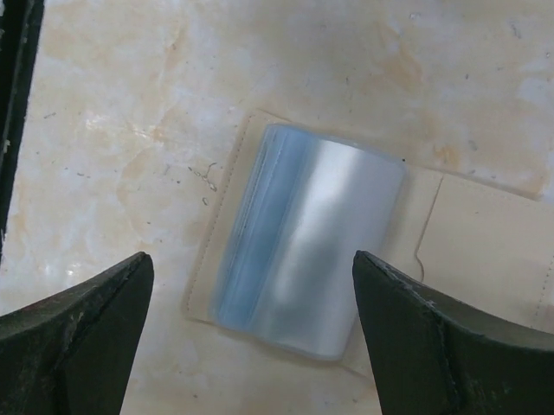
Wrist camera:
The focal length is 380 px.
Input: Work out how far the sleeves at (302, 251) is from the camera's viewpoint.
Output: approximately 176 millimetres
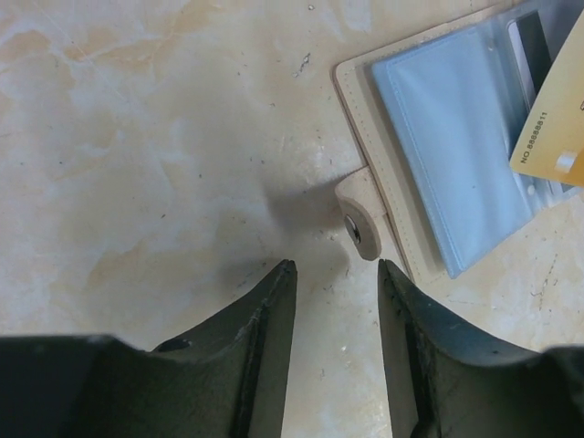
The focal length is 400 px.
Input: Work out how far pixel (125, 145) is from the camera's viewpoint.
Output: approximately 134 millimetres
